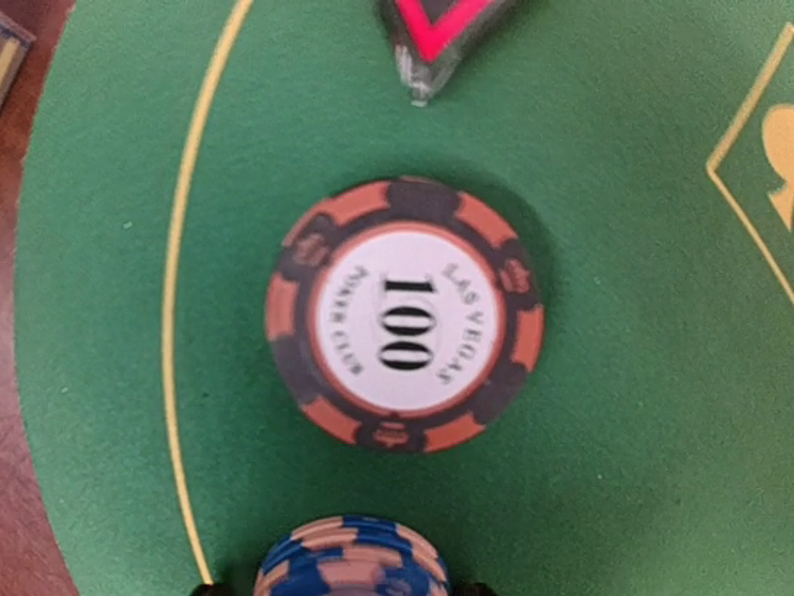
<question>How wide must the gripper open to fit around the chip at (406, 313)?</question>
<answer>The chip at (406, 313) is approximately 1.5 inches in width.</answer>
